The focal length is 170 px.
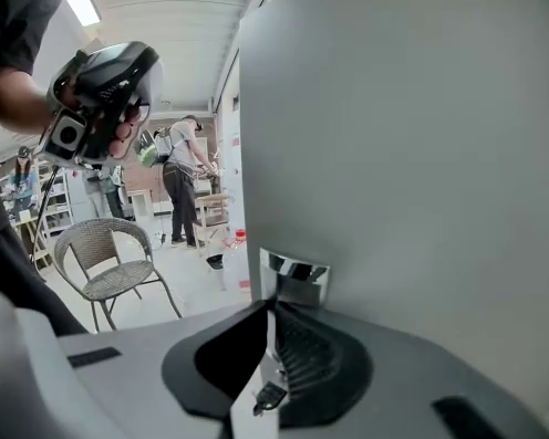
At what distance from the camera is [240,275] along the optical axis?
968 mm

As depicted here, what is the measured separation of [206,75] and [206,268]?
11.353 feet

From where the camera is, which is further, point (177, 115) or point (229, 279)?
point (177, 115)

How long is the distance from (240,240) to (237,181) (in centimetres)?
47.0

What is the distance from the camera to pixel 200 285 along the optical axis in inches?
54.44

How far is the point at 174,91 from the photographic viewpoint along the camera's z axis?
9.040 ft

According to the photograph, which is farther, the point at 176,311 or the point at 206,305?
the point at 206,305

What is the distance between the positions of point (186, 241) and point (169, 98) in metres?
3.33

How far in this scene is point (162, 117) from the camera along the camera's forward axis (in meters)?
3.30

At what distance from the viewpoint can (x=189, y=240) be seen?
215.4cm

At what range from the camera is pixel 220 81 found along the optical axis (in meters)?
2.63

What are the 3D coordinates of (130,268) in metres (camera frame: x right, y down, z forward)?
(-0.886, 0.294, 0.823)

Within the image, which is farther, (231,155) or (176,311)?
(231,155)

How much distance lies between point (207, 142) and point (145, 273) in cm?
400.5

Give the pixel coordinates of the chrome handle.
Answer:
(293, 270)

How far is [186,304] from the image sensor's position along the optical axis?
1151mm

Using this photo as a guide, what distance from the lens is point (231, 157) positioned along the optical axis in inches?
50.48

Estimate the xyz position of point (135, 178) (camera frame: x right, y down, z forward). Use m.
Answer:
(-3.434, -1.023, 3.423)
